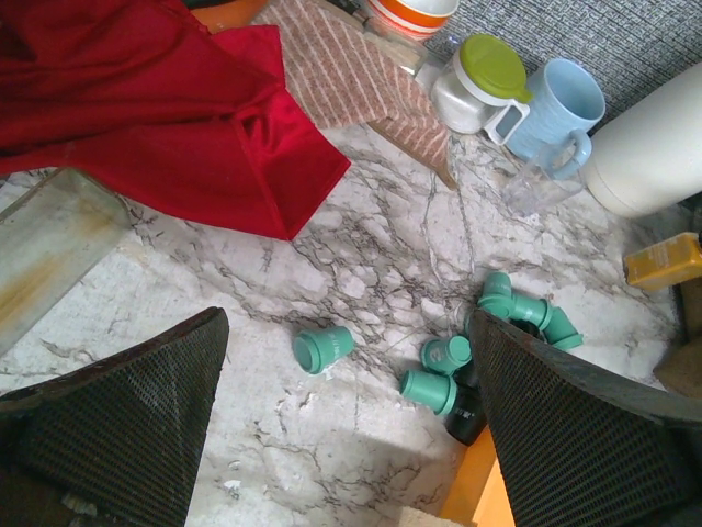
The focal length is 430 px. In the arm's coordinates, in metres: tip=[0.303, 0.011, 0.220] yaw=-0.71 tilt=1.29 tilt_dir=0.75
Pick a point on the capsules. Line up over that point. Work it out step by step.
Capsules: at (324, 349)
Where the gripper would land: (244, 386)
Gap right in the image ≈ 0.055 m
Gap up in the image ≈ 0.027 m
Image right, in the arm's axes = (cos(yaw), sin(yaw)) = (cos(-0.71), sin(-0.71)) = (0.758, -0.652)
Image up, in the arm's axes = (-sin(yaw), cos(yaw)) = (0.652, 0.758)
Move = gap right × image right + gap up × image up = 0.055 × (0.758, -0.652) + 0.027 × (0.652, 0.758) = (0.059, -0.015) m
Goal = tip + move = (0.303, 0.011) + (0.059, -0.015) = (0.362, -0.004) m
Distance to move = √(0.059² + (-0.015)²) = 0.061 m
Lined up before the move (within 0.02 m)? 0.061 ≥ 0.02, so no
